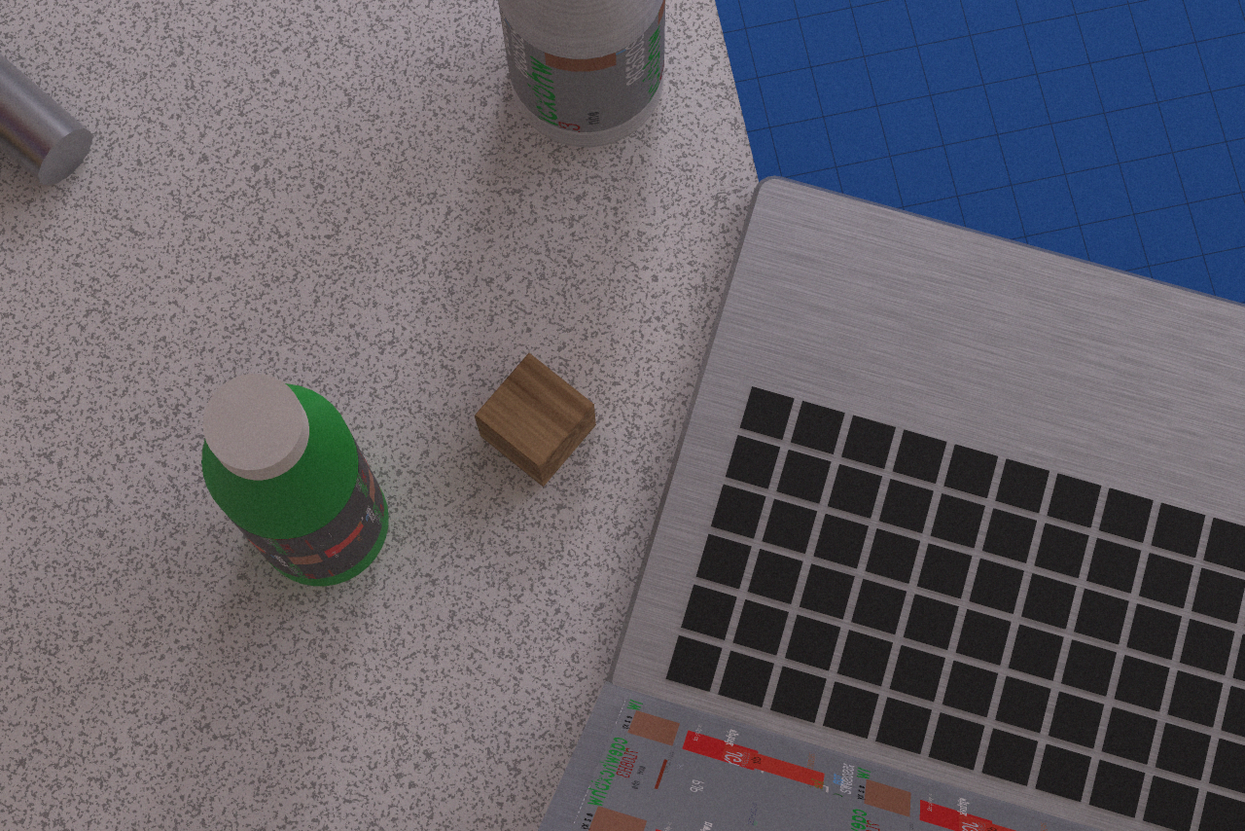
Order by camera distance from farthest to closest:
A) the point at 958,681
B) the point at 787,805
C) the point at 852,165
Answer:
the point at 852,165 > the point at 958,681 > the point at 787,805

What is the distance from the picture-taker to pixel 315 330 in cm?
78.9

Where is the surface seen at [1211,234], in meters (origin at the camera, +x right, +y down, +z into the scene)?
(0.222, -0.068, 0.795)

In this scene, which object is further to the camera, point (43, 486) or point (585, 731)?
point (43, 486)

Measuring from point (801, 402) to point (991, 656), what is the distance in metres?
0.113

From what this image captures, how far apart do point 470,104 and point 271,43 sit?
0.268ft

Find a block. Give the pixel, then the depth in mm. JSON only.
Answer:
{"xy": [536, 419], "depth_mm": 748}

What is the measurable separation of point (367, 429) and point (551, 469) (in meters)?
0.072

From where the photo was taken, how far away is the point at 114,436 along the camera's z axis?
0.779m

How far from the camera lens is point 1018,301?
77.6cm

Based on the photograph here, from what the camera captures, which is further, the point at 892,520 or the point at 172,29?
the point at 172,29

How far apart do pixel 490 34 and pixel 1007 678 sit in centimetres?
31.4

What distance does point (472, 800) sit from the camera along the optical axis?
0.744 m

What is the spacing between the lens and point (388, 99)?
813mm

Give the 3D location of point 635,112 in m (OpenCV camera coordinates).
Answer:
(0.005, -0.113, 0.791)

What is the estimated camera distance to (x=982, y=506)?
75.5 cm

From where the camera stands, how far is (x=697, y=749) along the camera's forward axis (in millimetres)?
704

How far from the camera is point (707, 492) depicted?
0.759m
